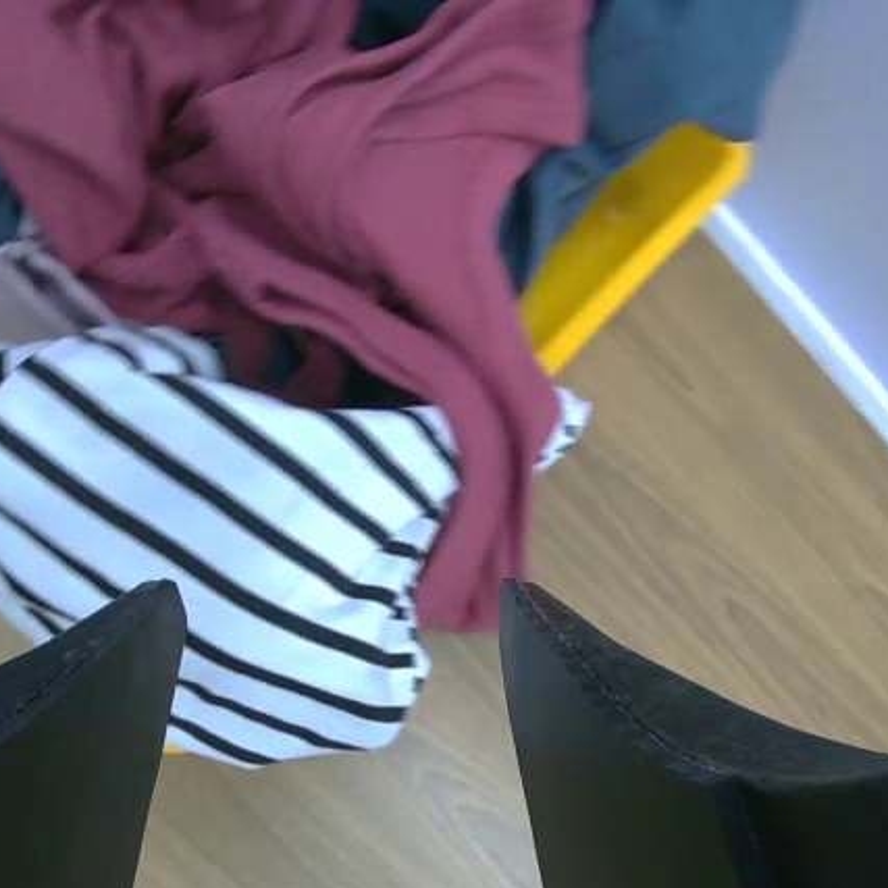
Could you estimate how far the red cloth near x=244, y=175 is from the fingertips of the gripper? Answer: The Euclidean distance from the gripper fingertips to the red cloth near x=244, y=175 is 18 centimeters.
